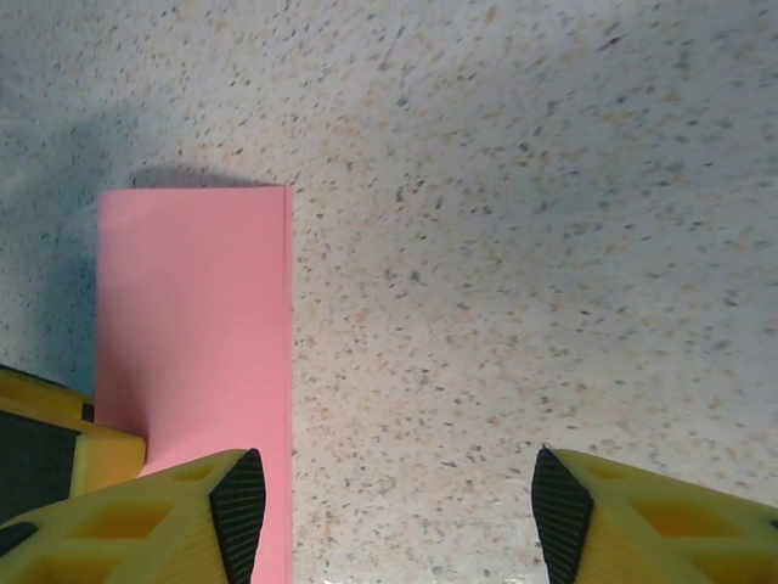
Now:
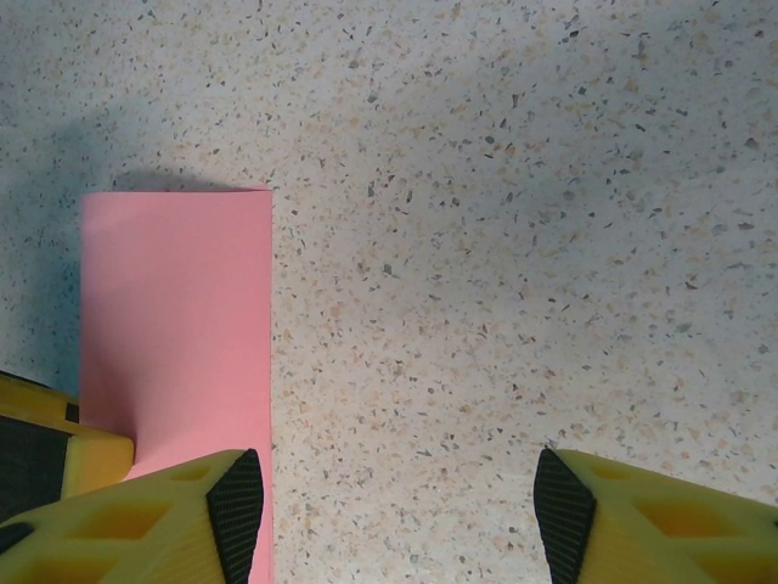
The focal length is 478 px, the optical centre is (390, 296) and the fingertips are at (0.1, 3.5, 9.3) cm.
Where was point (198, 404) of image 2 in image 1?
[216, 407]
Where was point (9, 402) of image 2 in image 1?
[16, 398]
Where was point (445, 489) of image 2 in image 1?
[470, 501]
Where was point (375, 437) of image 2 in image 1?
[398, 446]
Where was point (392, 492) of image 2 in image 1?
[415, 502]
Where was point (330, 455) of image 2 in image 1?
[352, 463]
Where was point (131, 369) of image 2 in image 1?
[144, 368]
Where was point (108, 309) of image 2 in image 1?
[127, 309]
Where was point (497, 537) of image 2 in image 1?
[524, 551]
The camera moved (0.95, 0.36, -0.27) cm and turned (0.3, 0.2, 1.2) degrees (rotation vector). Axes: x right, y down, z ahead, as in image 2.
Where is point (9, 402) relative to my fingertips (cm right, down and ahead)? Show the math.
Match in image 1: (16, 398)
Lens distortion: small
With the camera's turn undone = (16, 398) rotated by (-0.3, -0.2, -1.2) degrees = (15, 409)
Parallax in y = 409 − 402 = 7 px, too small to triangulate
Estimated depth ≈ 20.4 cm
Right of the camera ≈ -16.5 cm
Down from the camera ≈ 4.6 cm
From the fingertips = (right, down, depth) − fingertips = (-16.5, 4.6, 20.4) − (0.1, 3.5, 9.3) = (-16.6, 1.1, 11.1) cm
Between the fingers? no
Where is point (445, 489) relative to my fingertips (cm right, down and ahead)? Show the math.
Match in image 1: (470, 501)
Lens distortion: small
With the camera's turn undone = (470, 501) rotated by (-0.3, -0.2, -1.2) degrees = (473, 502)
Parallax in x = 473 − 445 = 28 px
Pixels from centre = 473 − 390 = 83 px
Depth = (focal length × move right − pixels from centre × move ahead) ÷ parallax = (478 × 0.95 − 83 × (-0.27)) ÷ 28 = (454.1 − (-22.41)) ÷ 28 = 476.51 ÷ 28 = 17.0 cm
Right of the camera = (x − centre x) × depth ÷ focal length = (445 − 390) × 17.0 ÷ 478 = 2.0 cm
Down from the camera = (y − centre y) × depth ÷ focal length = (489 − 296) × 17.0 ÷ 478 = 6.9 cm
From the fingertips = (right, down, depth) − fingertips = (2.0, 6.9, 17.0) − (0.1, 3.5, 9.3) = (1.9, 3.4, 7.7) cm
Between the fingers? no
